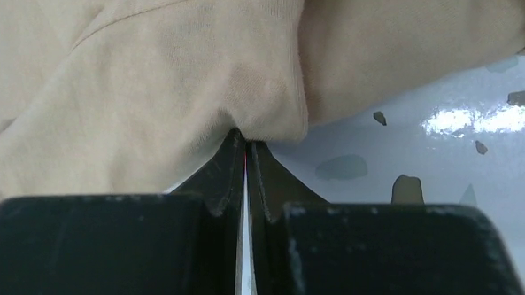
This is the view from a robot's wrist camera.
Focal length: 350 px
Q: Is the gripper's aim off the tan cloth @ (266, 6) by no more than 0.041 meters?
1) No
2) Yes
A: 1) No
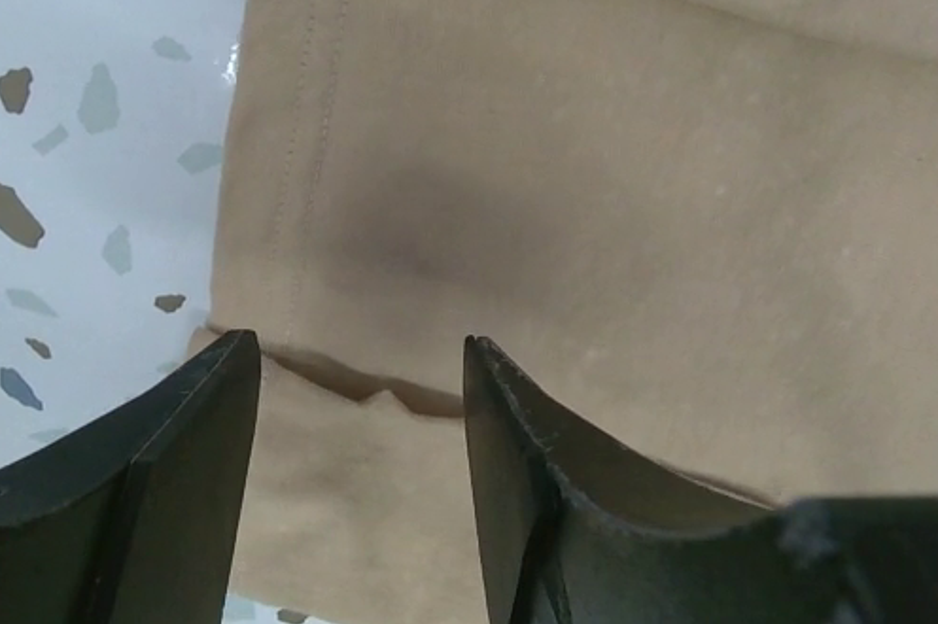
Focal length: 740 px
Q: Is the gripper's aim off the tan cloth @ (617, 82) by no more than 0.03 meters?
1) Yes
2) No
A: 2) No
